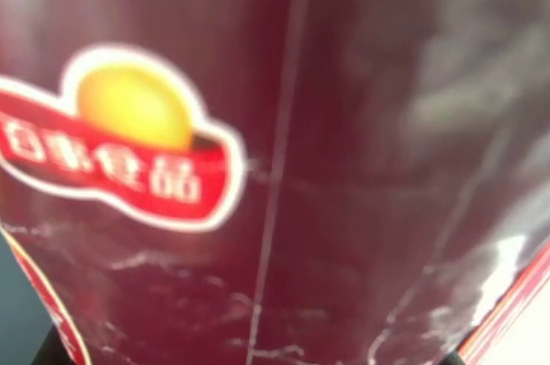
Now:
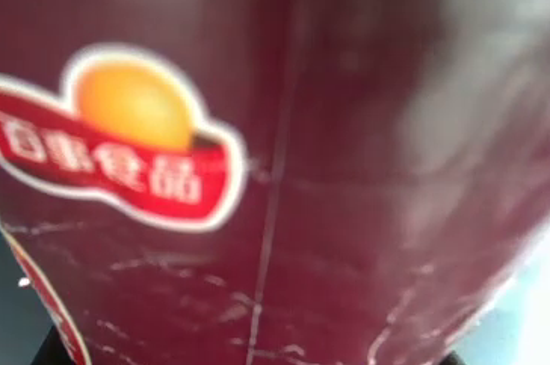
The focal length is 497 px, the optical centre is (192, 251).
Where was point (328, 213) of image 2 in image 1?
on the gripper
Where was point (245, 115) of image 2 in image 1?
on the gripper
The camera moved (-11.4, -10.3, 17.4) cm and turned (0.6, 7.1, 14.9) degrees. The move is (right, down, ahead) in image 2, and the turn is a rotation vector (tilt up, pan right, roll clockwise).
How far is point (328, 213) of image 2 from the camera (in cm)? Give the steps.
Same point in image 1: it moves with the camera, so can't triangulate
Estimated depth ≈ 3.6 cm
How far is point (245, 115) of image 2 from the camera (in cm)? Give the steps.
Same point in image 1: it moves with the camera, so can't triangulate
Estimated depth ≈ 3.2 cm
